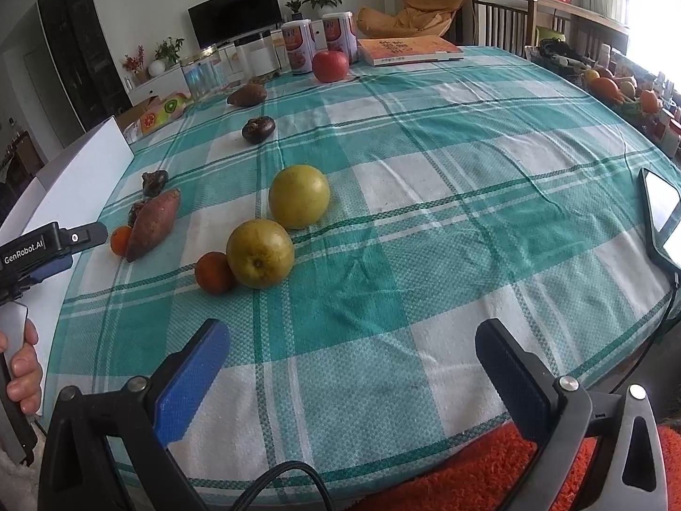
[request] Set the gripper width for the yellow-green fruit @ (x=298, y=194): how wide is it? Reply in plain English.
[reply] The yellow-green fruit @ (x=298, y=194) has a width of 4.9 centimeters.
[request] how far between the yellow-green fruit @ (x=298, y=194) and the cloth @ (x=487, y=190)
Reply in plain English.
[reply] A string stretched from the yellow-green fruit @ (x=298, y=194) to the cloth @ (x=487, y=190) would measure 16.4 centimeters.
